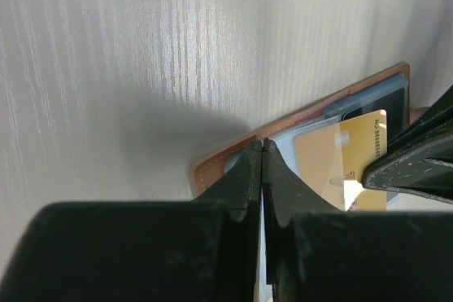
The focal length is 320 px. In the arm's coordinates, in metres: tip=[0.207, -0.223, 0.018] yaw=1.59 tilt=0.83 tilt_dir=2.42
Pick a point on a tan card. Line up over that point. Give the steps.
Tan card: pixel (334, 153)
Spot straight below the gripper: (253, 142)
Gap right in the picture: about 0.047 m
Gap up in the picture: about -0.015 m
Picture right, in the arm's axes = (cos(yaw), sin(yaw)) = (cos(1.59), sin(1.59)) = (-0.019, 1.000)
Picture up, in the arm's axes = (-sin(yaw), cos(yaw)) = (-1.000, -0.019)
Move = gap right * picture right + gap up * picture up = 0.047 * (-0.019, 1.000) + (-0.015) * (-1.000, -0.019) = (0.014, 0.047) m
New position = tip + move = (0.207, -0.223) + (0.014, 0.047) = (0.221, -0.176) m
Length of the move = sqrt(0.014^2 + 0.047^2) = 0.049 m
Lined up before moving (within 0.02 m)? 0.049 >= 0.02, so no
